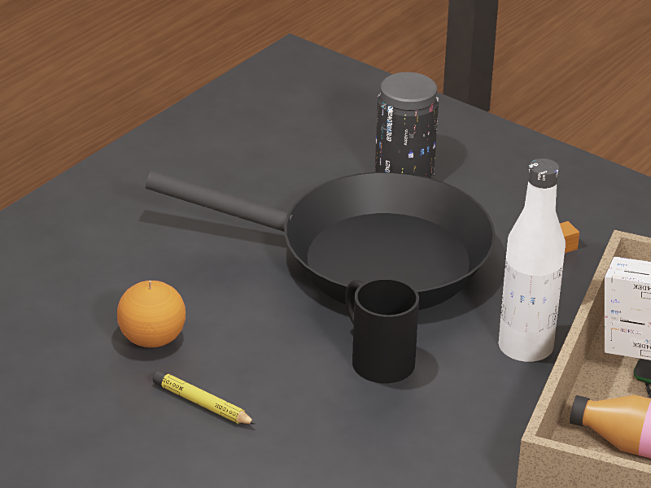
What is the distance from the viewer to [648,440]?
6.319 feet

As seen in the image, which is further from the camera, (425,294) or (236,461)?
(425,294)

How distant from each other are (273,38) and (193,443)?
2.084 m

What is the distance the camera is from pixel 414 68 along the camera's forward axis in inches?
152.36

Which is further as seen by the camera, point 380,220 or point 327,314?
point 380,220

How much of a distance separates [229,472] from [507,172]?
63.8 cm

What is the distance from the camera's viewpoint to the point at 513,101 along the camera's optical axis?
3776mm

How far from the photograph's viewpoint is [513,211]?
2318 millimetres

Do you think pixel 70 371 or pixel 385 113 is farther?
pixel 385 113

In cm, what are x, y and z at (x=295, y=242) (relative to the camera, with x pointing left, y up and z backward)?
(3.4, 0.1, -221.0)

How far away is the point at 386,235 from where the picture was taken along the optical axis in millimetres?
2266

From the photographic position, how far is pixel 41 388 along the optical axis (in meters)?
2.035

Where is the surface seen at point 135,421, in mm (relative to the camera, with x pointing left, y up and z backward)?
(195, -183, -1994)

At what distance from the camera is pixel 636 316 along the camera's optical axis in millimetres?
1979

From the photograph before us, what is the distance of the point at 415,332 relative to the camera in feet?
6.689

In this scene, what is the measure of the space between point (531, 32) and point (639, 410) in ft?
7.075

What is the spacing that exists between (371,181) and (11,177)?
1.375 metres
